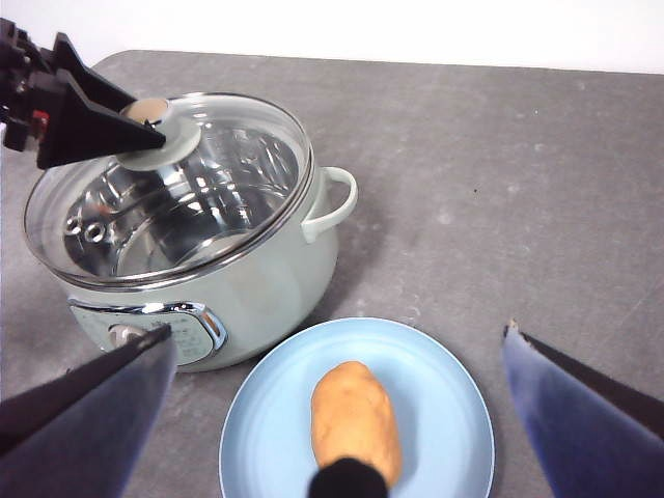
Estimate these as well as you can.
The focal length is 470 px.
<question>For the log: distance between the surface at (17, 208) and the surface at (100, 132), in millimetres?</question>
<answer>395 mm or so.</answer>
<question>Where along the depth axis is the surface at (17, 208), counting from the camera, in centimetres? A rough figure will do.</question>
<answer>Around 63 cm.</answer>
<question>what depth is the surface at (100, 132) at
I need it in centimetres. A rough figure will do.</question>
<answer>Estimated at 33 cm.</answer>
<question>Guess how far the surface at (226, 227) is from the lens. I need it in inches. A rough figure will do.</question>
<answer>Roughly 20 in.</answer>
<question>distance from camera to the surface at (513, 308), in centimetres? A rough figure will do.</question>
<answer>The camera is 42 cm from the surface at (513, 308).</answer>
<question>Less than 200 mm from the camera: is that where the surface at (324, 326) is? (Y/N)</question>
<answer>N</answer>
